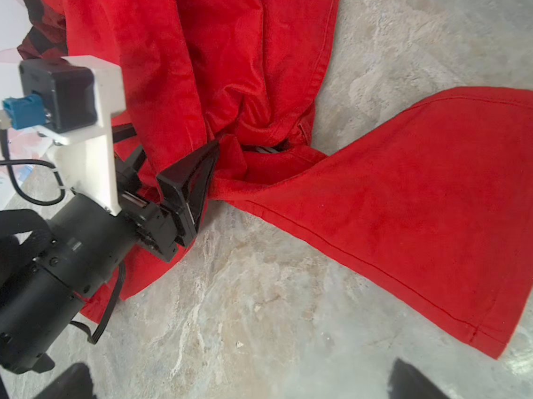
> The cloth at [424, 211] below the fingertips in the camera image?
No.
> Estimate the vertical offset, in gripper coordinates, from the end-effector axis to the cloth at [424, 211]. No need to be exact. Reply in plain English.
In the end effector's frame, the vertical correction needed to align with the cloth at [424, 211] is 36 mm down.
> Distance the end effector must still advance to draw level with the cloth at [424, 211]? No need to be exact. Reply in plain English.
The axial distance from the jaws to the cloth is 161 mm.
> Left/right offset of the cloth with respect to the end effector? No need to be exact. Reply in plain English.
The horizontal offset in the image from the tool tip to the cloth is 148 mm right.
